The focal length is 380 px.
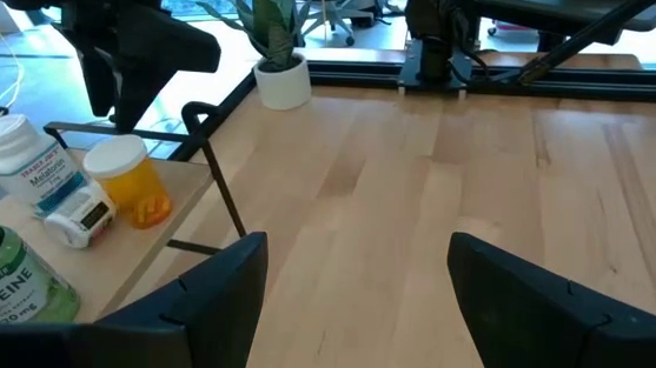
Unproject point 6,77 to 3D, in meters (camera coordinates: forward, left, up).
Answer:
(2.564, 2.211, 0.736)

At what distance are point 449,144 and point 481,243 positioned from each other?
51.8cm

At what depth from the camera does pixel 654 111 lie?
59.1 centimetres

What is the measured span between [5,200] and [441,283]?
44.3 centimetres

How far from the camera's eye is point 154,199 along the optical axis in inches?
11.96

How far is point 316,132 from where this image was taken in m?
0.659

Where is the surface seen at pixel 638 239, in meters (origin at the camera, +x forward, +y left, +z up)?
(0.421, -0.343, -0.061)

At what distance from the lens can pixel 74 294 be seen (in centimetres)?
25.8

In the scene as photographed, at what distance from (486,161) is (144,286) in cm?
48.1

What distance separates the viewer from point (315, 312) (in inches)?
15.68

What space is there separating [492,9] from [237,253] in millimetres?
844

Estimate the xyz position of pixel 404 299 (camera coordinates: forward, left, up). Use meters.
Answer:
(0.398, -0.080, -0.121)

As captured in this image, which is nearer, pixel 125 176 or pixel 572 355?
pixel 572 355

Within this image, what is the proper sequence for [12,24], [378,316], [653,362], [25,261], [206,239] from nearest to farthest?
1. [653,362]
2. [25,261]
3. [378,316]
4. [206,239]
5. [12,24]

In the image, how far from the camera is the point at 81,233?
0.285 metres

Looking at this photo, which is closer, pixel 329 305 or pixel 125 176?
pixel 125 176

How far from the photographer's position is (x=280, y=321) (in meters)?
0.394

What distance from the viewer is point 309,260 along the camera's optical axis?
45.2cm

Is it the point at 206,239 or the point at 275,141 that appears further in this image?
the point at 275,141

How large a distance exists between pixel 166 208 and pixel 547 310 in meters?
0.303

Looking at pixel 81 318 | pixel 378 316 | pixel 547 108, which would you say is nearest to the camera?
pixel 81 318

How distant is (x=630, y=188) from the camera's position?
47.6 centimetres

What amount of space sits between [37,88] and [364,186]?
267.2 centimetres
